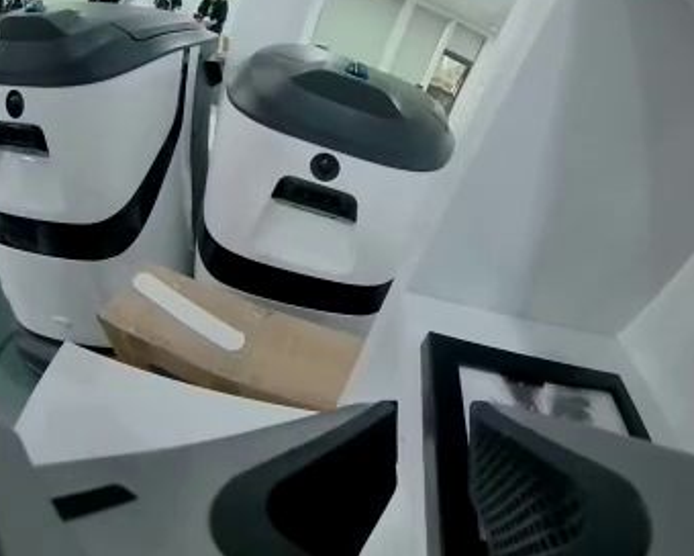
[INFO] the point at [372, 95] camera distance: 48.7 cm
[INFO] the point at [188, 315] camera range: 52.8 cm
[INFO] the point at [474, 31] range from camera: 421.2 cm
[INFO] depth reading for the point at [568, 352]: 19.3 cm
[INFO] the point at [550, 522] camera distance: 5.5 cm
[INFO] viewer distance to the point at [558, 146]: 12.9 cm
